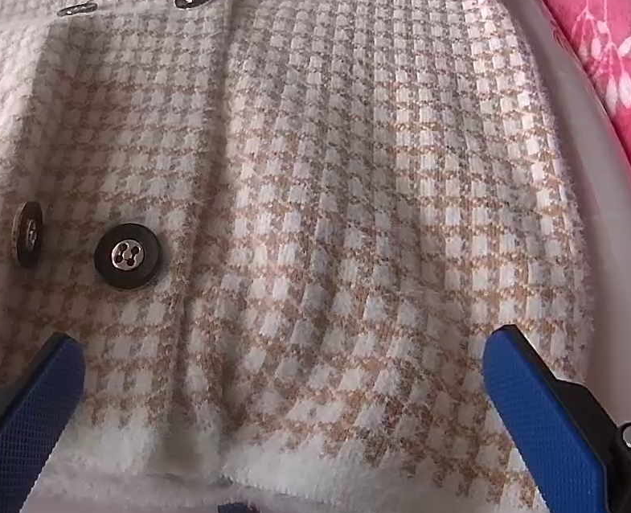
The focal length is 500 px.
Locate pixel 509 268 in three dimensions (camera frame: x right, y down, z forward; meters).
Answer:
(0.081, 0.007, 0.197)

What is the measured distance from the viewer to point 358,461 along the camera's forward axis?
0.146 metres

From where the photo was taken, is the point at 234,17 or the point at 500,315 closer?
the point at 500,315

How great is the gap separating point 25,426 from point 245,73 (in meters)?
0.202

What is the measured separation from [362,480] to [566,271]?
0.387ft

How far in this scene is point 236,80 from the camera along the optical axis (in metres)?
0.233

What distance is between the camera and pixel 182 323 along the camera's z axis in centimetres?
17.5

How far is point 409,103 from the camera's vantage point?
239 mm

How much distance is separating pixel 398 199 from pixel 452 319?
0.194 ft

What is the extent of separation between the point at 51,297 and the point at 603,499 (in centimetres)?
18.3

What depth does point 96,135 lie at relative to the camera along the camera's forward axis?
0.208 m

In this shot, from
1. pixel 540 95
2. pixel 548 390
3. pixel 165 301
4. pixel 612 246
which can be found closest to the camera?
pixel 548 390

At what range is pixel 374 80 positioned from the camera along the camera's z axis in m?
0.248

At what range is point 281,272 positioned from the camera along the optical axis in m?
0.180

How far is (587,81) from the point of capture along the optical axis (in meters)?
0.264

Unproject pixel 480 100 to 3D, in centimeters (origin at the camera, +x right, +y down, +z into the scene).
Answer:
(8.8, -8.0, 24.3)

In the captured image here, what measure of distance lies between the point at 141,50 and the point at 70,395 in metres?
0.201

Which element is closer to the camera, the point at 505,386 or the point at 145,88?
the point at 505,386

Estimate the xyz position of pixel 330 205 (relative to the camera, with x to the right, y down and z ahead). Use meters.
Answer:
(0.006, -0.020, 0.195)

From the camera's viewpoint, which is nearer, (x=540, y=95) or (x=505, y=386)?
(x=505, y=386)

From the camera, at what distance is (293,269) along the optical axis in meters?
0.180

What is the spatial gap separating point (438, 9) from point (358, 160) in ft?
0.447

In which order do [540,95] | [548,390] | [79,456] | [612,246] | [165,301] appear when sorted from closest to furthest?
[548,390] < [79,456] < [165,301] < [612,246] < [540,95]
